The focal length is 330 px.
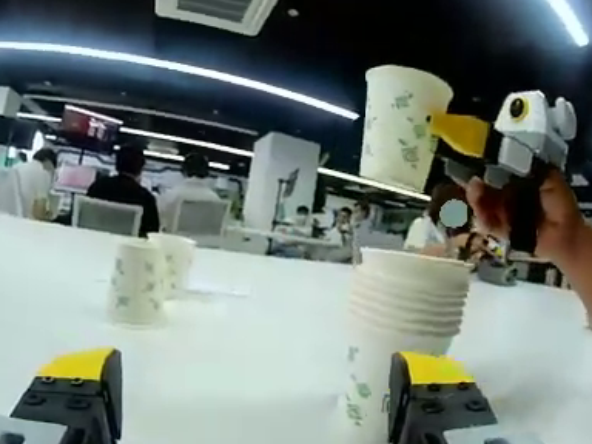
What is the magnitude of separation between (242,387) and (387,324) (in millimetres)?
125

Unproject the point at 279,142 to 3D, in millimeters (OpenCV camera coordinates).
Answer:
(-264, -1339, 5418)

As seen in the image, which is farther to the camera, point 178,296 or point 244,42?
point 244,42

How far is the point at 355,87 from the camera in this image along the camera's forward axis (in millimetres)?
3684

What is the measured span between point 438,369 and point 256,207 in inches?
213.96

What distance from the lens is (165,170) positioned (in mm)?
5821

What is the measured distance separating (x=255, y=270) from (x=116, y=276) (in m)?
0.525

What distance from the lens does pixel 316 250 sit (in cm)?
357.2

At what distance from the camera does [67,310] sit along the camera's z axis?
272mm

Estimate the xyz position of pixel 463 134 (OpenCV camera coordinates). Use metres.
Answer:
(0.121, -0.060, 0.206)

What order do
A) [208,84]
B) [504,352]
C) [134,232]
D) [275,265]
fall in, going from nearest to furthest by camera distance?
[504,352]
[275,265]
[134,232]
[208,84]

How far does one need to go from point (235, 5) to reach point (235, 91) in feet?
7.272

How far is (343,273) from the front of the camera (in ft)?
3.295

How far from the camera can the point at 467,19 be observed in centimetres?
201.7

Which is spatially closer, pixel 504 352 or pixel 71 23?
pixel 504 352

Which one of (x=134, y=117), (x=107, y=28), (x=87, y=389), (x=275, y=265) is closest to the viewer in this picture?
(x=87, y=389)

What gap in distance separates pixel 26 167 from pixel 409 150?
224.9 cm

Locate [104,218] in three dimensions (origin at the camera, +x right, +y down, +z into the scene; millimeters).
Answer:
(-1153, -15, 1733)

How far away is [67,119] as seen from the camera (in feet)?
7.483

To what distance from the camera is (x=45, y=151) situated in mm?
1757

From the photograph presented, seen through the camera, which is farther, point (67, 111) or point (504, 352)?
point (67, 111)

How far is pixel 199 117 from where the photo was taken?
5.346 m

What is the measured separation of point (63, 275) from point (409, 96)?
48.2cm
